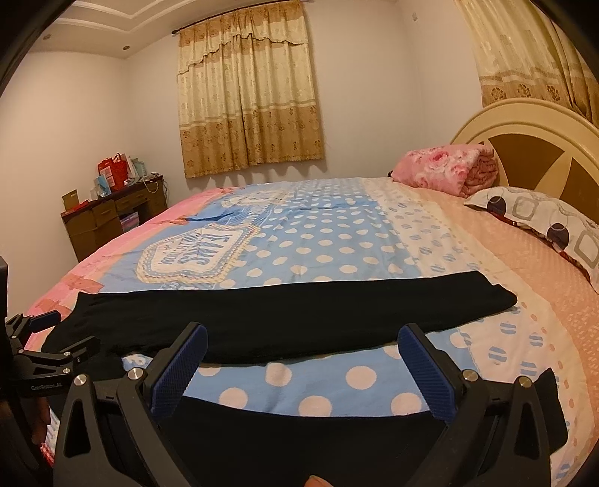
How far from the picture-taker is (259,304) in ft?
1.11

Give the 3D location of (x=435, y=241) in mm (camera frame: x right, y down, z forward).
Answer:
(314, -38, 477)

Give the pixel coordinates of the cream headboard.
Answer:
[524,131]

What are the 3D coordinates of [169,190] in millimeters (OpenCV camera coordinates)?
(-1578, -794, 2338)

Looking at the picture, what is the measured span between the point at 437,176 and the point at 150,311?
3.882 feet

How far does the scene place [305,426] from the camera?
166mm

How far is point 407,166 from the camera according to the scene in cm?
112.2

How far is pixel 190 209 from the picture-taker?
977mm

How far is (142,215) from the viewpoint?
6.689 ft

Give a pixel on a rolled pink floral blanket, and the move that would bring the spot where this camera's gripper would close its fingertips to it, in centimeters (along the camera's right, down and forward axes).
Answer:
(446, 169), offset (68.1, -45.4, 74.5)

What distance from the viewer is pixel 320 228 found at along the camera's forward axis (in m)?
0.60

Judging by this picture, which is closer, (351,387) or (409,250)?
(351,387)

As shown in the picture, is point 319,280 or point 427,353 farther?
point 319,280

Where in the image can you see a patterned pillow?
(543, 221)

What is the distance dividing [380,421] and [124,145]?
11.123 feet

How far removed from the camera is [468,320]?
0.809 ft

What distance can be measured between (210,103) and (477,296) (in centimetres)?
257.5

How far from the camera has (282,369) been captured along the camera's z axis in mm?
232

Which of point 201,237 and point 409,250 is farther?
point 201,237

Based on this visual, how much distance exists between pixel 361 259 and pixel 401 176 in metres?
0.96
